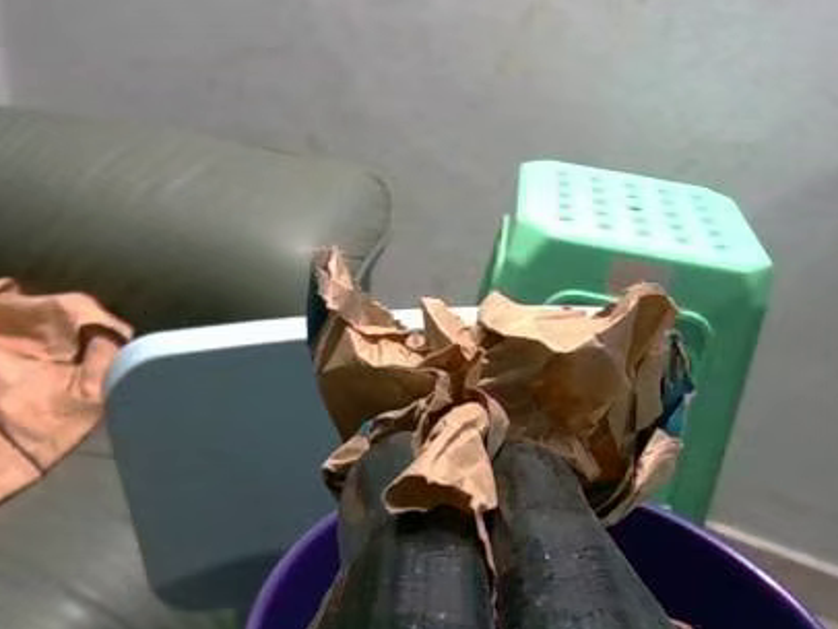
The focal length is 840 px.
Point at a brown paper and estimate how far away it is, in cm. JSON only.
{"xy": [562, 378], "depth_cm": 11.1}
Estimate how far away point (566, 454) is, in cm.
11.8
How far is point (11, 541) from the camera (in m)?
0.611
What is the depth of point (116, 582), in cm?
58.3
